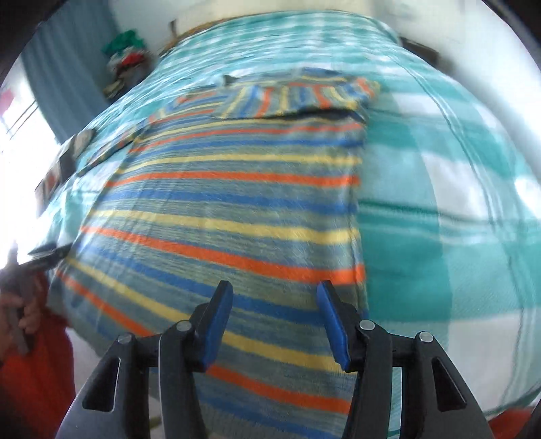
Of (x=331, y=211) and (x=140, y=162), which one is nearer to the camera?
(x=331, y=211)

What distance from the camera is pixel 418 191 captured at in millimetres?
141

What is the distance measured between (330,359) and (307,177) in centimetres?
13.3

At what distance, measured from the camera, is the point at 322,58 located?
1.215ft

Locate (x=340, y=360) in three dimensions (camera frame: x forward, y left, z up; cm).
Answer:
(6.7, -2.6, -5.1)

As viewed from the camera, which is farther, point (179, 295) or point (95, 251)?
point (95, 251)

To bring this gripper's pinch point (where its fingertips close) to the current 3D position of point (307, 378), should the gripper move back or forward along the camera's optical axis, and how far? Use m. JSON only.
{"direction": "back", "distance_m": 0.036}

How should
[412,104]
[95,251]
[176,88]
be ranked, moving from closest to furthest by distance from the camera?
[95,251], [412,104], [176,88]

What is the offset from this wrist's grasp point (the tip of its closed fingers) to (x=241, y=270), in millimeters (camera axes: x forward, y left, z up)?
(2, 22, 11)

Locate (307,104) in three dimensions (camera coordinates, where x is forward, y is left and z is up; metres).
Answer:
(0.230, -0.045, 0.164)

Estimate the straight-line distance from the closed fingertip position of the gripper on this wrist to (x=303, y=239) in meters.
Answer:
0.036

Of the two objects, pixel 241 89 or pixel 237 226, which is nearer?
pixel 237 226

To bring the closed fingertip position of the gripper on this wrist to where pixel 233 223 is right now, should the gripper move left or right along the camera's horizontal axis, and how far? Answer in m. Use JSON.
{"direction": "left", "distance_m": 0.031}

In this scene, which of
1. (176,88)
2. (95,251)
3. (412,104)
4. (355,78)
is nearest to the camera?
(95,251)

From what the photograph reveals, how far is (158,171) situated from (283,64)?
15.15 inches

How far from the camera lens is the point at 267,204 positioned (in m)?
0.156

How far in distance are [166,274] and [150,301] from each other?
0.082 feet

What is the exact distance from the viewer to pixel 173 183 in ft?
0.636

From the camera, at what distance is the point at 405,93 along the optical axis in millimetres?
228

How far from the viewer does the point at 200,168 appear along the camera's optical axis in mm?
197

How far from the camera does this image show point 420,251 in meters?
0.116

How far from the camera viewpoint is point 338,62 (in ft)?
1.113

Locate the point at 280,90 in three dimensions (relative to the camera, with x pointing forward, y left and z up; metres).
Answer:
(0.272, -0.011, 0.222)

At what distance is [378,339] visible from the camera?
65 millimetres

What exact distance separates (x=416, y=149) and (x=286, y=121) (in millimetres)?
149

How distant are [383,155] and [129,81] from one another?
100.90 inches
